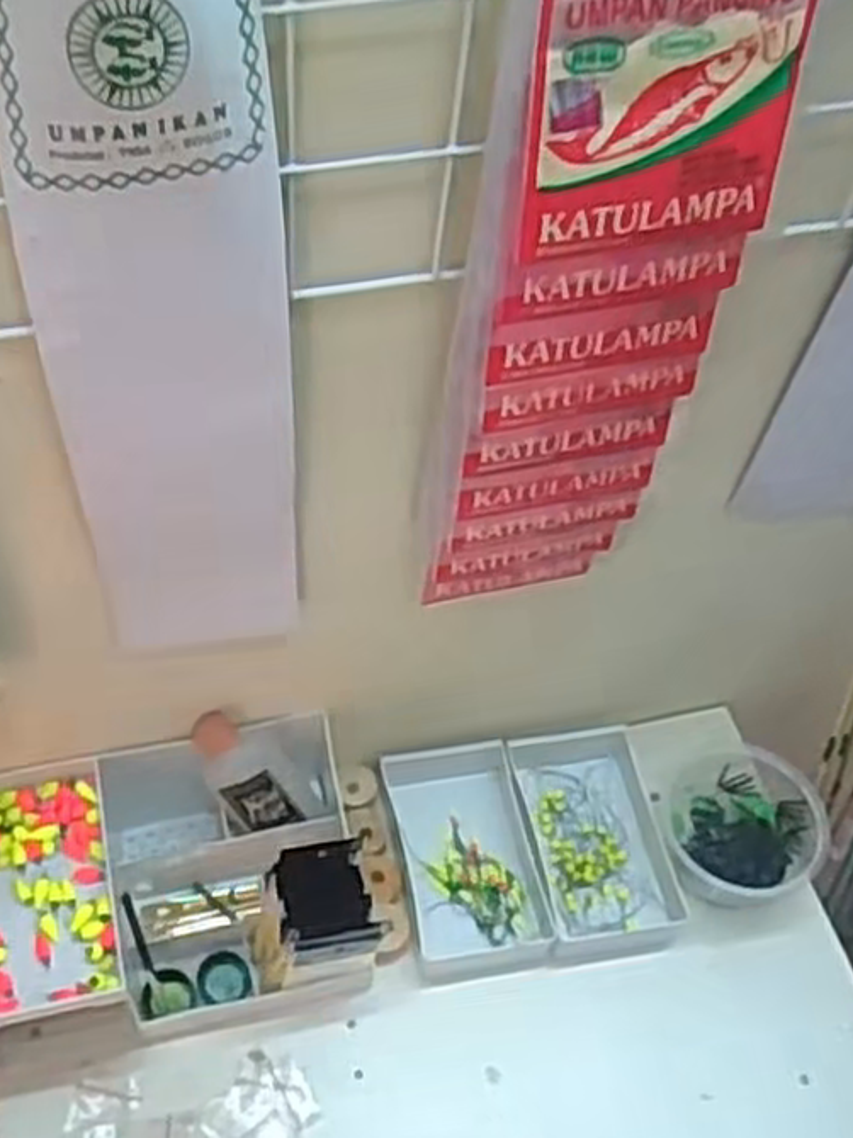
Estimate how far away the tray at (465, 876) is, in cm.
77.6
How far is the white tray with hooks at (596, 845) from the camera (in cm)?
78.6
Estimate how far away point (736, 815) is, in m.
0.752
